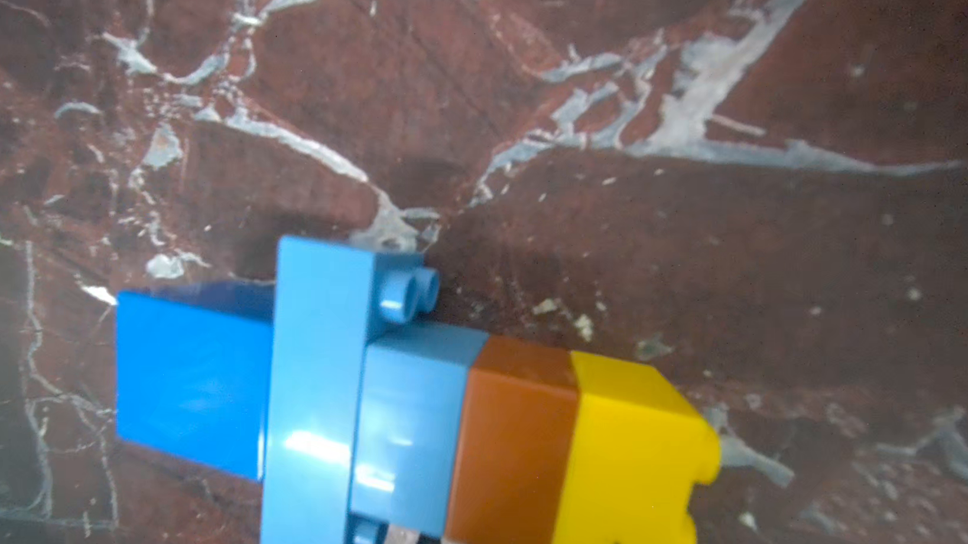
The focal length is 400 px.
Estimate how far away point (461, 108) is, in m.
0.095
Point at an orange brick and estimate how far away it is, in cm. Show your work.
Pixel: (523, 395)
Edge pixels: (458, 441), (566, 462)
Size in pixels = √((566 - 458)² + (462 - 441)²) = 110 px
Actual size ≈ 1.8 cm
Depth = focal length × actual size / size in pixels = 400 × 1.8 / 110 = 6.5 cm
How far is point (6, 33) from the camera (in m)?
0.122
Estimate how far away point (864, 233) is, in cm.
8.0
